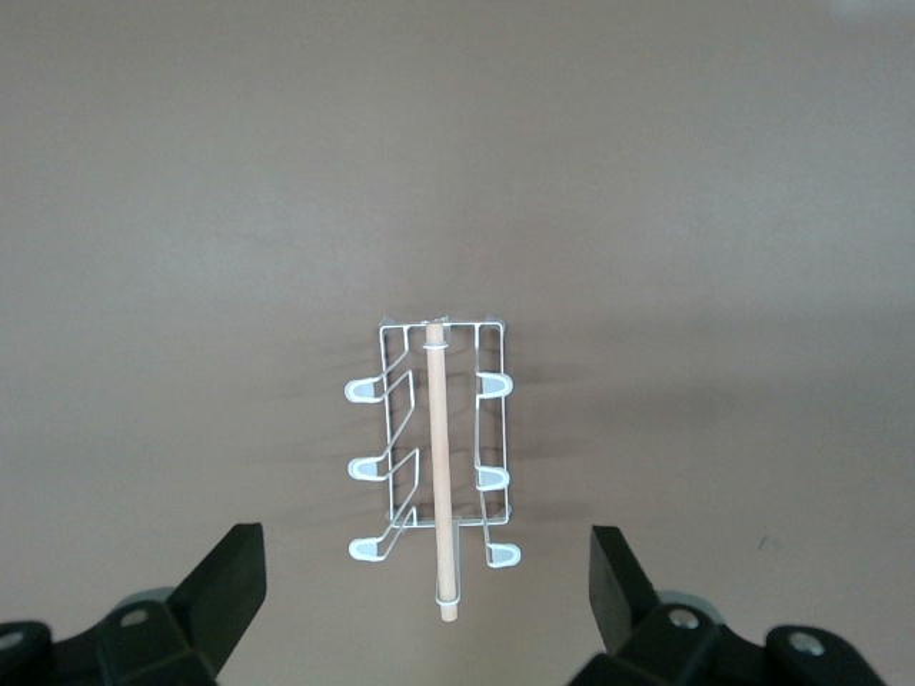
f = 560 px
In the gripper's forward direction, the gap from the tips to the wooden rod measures 0.271m.
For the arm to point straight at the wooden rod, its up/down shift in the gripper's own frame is 0.054m up.
